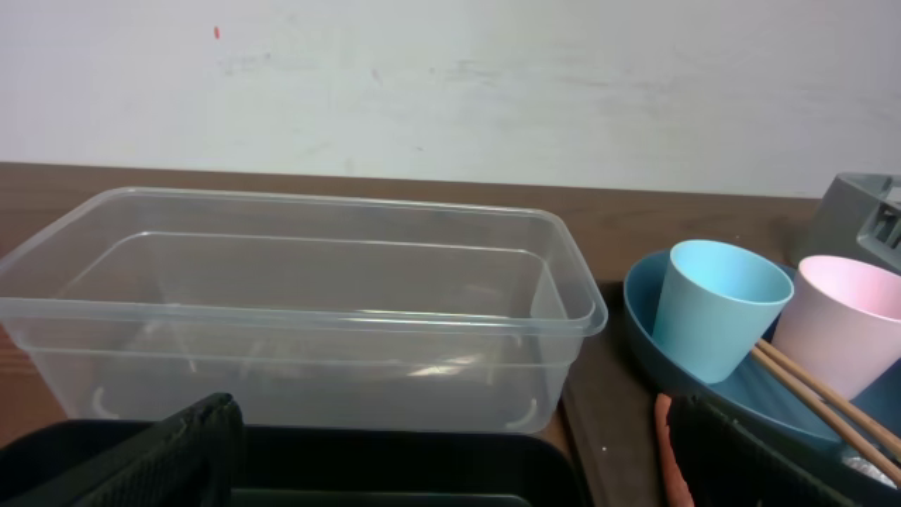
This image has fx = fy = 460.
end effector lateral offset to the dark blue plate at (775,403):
0.23 metres to the right
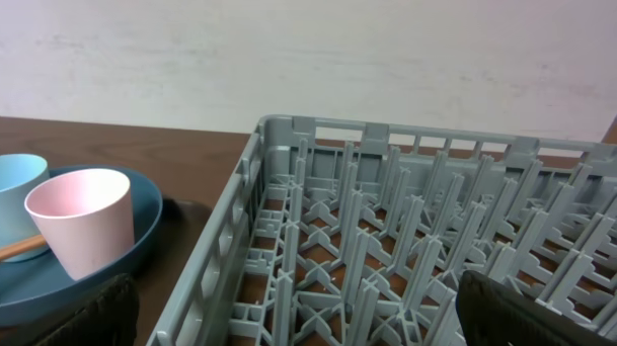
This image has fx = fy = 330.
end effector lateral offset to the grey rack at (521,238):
0.21 metres to the right
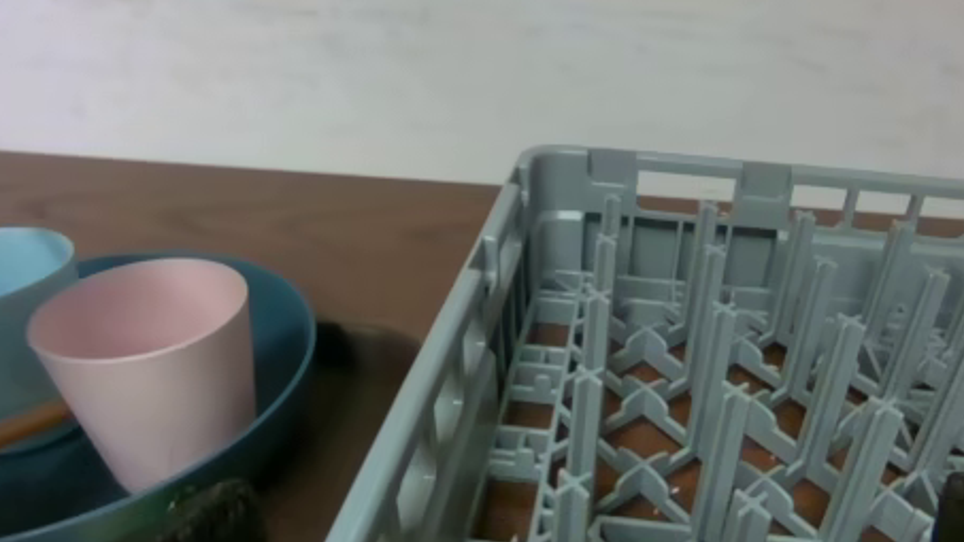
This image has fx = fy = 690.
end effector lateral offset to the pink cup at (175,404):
0.15 metres to the left
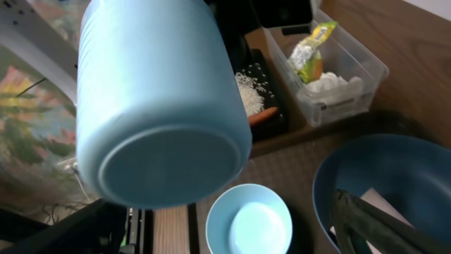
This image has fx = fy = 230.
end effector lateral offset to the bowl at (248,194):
0.04 metres to the right
